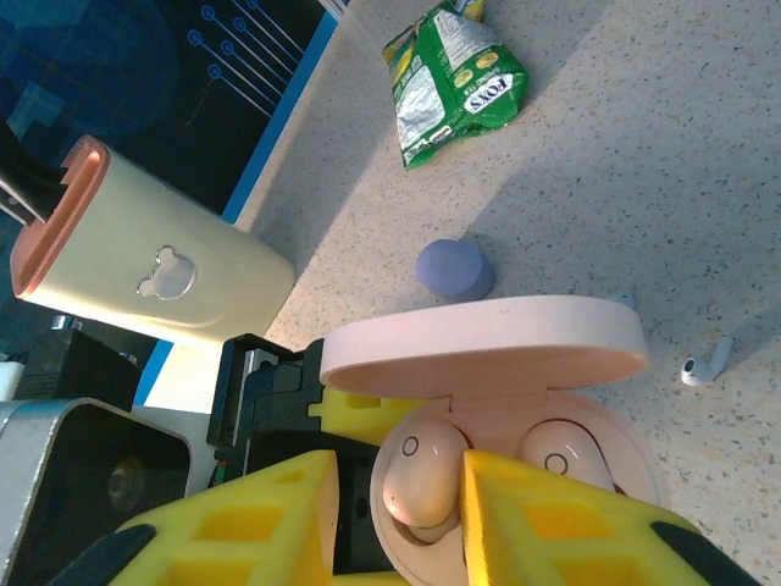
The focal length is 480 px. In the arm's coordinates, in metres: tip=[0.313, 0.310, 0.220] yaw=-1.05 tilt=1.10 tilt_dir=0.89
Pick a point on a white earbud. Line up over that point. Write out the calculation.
White earbud: pixel (707, 364)
Where the gripper would land: (411, 478)
Error right in the image ~ 0.051 m
Error up in the image ~ 0.073 m
Image right, in the arm's axes = (cos(yaw), sin(yaw)) = (cos(-1.05), sin(-1.05)) = (0.498, -0.867)
Image up, in the arm's axes = (-sin(yaw), cos(yaw)) = (0.867, 0.498)
Move = error right * image right + error up * image up = 0.051 * (0.498, -0.867) + 0.073 * (0.867, 0.498) = (0.089, -0.008) m
New position = tip + move = (0.313, 0.310) + (0.089, -0.008) = (0.402, 0.302) m
Distance to move = sqrt(0.089**2 + (-0.008)**2) = 0.089 m
Lined up to begin with (within 0.02 m)? 0.089 >= 0.02, so no
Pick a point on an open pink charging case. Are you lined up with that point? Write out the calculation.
Open pink charging case: pixel (488, 348)
Where the gripper would land: (411, 478)
Error right in the image ~ 0.029 m
Error up in the image ~ 0.013 m
Image right, in the arm's axes = (cos(yaw), sin(yaw)) = (cos(-1.05), sin(-1.05)) = (0.498, -0.867)
Image up, in the arm's axes = (-sin(yaw), cos(yaw)) = (0.867, 0.498)
Move = error right * image right + error up * image up = 0.029 * (0.498, -0.867) + 0.013 * (0.867, 0.498) = (0.026, -0.019) m
New position = tip + move = (0.313, 0.310) + (0.026, -0.019) = (0.339, 0.291) m
Distance to move = sqrt(0.026**2 + (-0.019)**2) = 0.032 m
Lined up (within 0.02 m)? 0.032 >= 0.02, so no
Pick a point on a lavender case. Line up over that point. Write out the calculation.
Lavender case: pixel (453, 270)
Where the gripper would land: (411, 478)
Error right in the image ~ -0.077 m, ignoring height (the point only appears right of the landing spot because of the viewpoint)
Error up in the image ~ 0.169 m
Image right, in the arm's axes = (cos(yaw), sin(yaw)) = (cos(-1.05), sin(-1.05)) = (0.498, -0.867)
Image up, in the arm's axes = (-sin(yaw), cos(yaw)) = (0.867, 0.498)
Move = error right * image right + error up * image up = -0.077 * (0.498, -0.867) + 0.169 * (0.867, 0.498) = (0.108, 0.151) m
New position = tip + move = (0.313, 0.310) + (0.108, 0.151) = (0.421, 0.461) m
Distance to move = sqrt(0.108**2 + 0.151**2) = 0.186 m
Lined up to begin with (within 0.02 m)? 0.186 >= 0.02, so no
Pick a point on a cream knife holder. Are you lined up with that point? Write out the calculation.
Cream knife holder: pixel (134, 256)
Where the gripper would land: (411, 478)
Error right in the image ~ -0.294 m
Error up in the image ~ 0.202 m
Image right, in the arm's axes = (cos(yaw), sin(yaw)) = (cos(-1.05), sin(-1.05)) = (0.498, -0.867)
Image up, in the arm's axes = (-sin(yaw), cos(yaw)) = (0.867, 0.498)
Move = error right * image right + error up * image up = -0.294 * (0.498, -0.867) + 0.202 * (0.867, 0.498) = (0.029, 0.355) m
New position = tip + move = (0.313, 0.310) + (0.029, 0.355) = (0.342, 0.665) m
Distance to move = sqrt(0.029**2 + 0.355**2) = 0.356 m
Lined up (within 0.02 m)? 0.356 >= 0.02, so no
